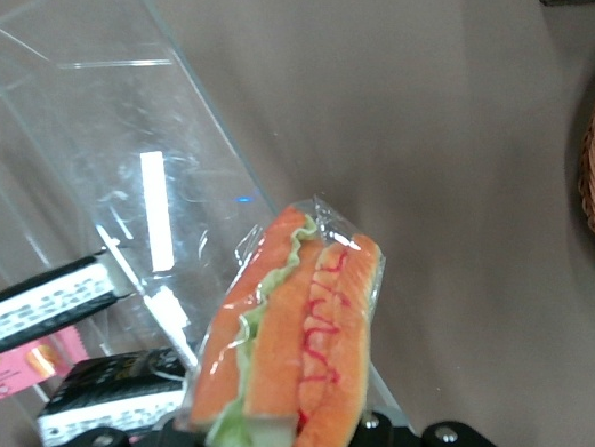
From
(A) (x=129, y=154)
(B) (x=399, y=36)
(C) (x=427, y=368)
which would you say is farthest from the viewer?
(C) (x=427, y=368)

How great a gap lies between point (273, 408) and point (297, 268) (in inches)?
1.73

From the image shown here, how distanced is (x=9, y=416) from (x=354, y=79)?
0.395 meters

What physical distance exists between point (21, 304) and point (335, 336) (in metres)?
0.178

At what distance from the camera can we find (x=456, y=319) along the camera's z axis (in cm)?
38.6

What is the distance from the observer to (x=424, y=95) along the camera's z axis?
367 mm

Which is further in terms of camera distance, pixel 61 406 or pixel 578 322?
pixel 578 322

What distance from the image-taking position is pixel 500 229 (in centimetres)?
38.2

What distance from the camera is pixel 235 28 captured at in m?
0.352

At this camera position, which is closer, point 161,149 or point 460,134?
point 161,149

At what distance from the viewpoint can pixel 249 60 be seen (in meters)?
0.355

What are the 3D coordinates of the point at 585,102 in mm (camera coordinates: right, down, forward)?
(255, -108, 377)

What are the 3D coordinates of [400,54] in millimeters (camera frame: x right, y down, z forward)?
(85, -140, 362)

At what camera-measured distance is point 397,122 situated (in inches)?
14.46

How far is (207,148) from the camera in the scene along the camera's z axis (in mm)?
214

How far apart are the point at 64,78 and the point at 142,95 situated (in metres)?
0.035

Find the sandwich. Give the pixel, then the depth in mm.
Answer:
(291,340), 110 mm

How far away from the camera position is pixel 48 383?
364mm
